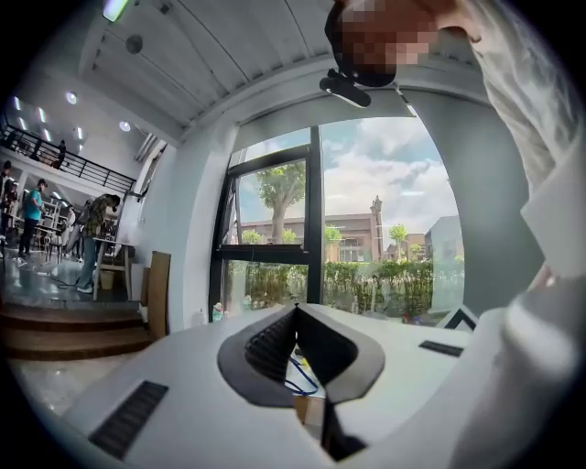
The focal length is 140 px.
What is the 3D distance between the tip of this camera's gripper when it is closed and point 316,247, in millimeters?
692

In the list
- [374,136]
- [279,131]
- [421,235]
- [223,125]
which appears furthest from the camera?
[223,125]

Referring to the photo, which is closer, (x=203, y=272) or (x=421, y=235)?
(x=421, y=235)

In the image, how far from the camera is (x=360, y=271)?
748mm

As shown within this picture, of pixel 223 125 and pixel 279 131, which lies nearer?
pixel 279 131

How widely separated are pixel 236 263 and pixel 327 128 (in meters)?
1.390

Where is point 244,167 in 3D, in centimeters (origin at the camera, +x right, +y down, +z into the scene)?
(-47.3, -65.6, 119.7)

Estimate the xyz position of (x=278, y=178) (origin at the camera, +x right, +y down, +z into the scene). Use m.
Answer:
(-0.124, -0.481, 1.097)

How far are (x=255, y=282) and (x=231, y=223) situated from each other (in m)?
0.598

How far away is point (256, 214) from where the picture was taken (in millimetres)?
1120

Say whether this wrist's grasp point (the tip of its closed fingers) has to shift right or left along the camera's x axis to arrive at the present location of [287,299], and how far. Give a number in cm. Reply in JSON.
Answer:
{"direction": "left", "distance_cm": 4.8}

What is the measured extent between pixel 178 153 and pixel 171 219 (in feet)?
4.010

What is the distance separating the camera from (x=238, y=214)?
1207mm

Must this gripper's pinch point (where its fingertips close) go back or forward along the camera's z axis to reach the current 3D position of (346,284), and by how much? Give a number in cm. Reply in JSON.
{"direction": "forward", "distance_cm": 65.4}

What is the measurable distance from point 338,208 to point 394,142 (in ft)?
2.145

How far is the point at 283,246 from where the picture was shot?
0.893 metres

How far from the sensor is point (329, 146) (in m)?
0.920

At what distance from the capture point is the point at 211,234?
110.3 cm

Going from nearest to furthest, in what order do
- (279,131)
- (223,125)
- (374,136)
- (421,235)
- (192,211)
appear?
(421,235) < (374,136) < (192,211) < (279,131) < (223,125)

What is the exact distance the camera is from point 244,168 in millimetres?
1196

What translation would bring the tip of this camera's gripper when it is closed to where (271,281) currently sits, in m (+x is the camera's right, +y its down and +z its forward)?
(-0.176, 0.295, 0.898)

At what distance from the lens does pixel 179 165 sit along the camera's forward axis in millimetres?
1324

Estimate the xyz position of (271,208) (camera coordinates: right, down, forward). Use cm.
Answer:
(-17.5, -21.7, 107.2)

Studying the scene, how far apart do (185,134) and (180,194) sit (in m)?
1.197

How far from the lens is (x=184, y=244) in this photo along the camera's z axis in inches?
35.75

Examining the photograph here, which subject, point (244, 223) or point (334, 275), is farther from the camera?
point (244, 223)

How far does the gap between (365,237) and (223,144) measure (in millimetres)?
1547
